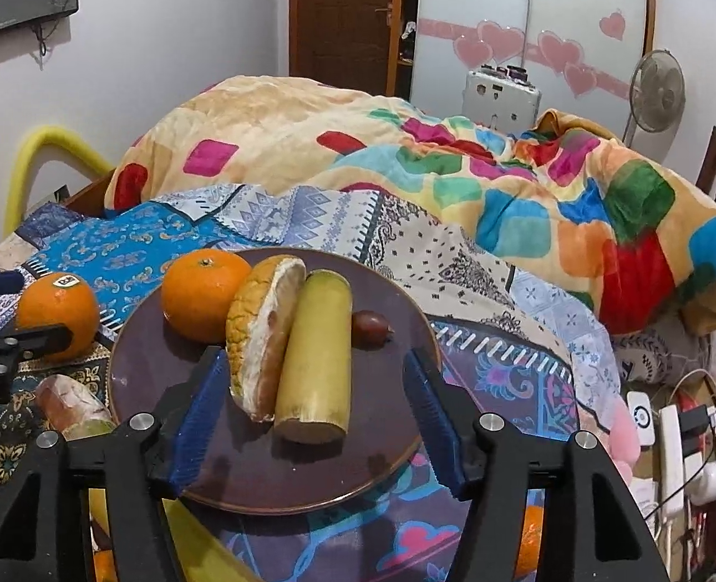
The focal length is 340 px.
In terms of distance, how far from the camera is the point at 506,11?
1.246 metres

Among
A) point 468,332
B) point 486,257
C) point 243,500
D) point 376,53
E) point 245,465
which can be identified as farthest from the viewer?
point 376,53

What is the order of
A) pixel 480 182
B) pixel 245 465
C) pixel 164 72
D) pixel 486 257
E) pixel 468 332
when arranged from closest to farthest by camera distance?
pixel 245 465 < pixel 468 332 < pixel 486 257 < pixel 480 182 < pixel 164 72

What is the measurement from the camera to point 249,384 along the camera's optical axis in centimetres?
14.4

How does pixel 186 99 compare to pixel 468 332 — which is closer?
pixel 468 332

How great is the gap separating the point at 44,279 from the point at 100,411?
0.352 ft

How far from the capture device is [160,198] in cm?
42.8

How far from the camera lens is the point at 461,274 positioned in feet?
1.088

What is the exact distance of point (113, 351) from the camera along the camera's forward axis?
163 millimetres

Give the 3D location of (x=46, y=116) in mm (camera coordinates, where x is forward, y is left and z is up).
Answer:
(712, 1088, 618)

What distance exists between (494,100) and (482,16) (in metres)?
0.589

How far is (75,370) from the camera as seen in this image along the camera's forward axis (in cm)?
16.9

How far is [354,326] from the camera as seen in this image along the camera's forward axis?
20.9 cm

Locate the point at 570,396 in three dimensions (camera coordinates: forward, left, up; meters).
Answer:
(0.197, -0.150, -0.074)

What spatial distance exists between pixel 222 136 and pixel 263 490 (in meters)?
0.594

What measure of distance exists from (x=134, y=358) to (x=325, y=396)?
0.121 metres

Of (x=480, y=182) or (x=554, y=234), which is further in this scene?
(x=480, y=182)

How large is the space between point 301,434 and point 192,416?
8.3 centimetres

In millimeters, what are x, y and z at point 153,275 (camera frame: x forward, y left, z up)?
(251, 170, 11)

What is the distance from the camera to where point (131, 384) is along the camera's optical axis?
15.7 centimetres

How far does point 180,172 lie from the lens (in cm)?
51.4

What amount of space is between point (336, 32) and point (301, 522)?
2.766 m

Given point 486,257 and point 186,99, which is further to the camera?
point 186,99
